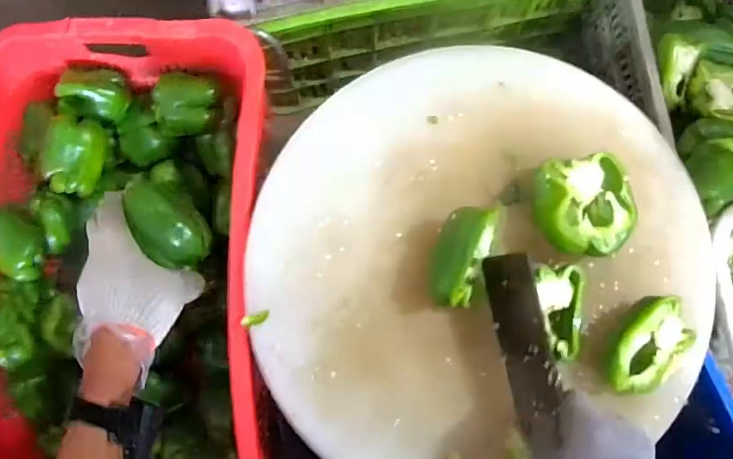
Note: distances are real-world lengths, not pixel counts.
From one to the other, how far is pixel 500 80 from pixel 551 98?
5.7 centimetres

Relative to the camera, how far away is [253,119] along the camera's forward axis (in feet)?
1.685

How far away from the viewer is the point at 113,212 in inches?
18.83

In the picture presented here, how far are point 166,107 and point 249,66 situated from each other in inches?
6.17

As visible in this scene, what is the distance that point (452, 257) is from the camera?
1.449 ft

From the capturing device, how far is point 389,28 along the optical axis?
0.636 meters

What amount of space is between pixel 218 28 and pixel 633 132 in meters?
0.454

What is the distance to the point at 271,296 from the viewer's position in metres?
0.485

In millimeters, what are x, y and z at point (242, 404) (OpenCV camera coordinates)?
(-127, 167, 486)

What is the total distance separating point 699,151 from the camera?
511 millimetres

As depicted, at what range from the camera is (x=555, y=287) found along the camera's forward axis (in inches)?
17.93

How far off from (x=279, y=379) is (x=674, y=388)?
38.9cm

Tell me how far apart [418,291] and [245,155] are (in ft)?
0.690

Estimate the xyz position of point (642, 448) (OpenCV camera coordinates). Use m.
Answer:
(0.200, 0.179, 0.349)

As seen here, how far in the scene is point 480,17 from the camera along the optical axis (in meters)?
0.656

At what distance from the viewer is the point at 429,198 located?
0.499 m

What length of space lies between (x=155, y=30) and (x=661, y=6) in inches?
30.32

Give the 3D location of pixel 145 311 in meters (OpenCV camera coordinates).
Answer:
(-0.203, 0.076, 0.445)
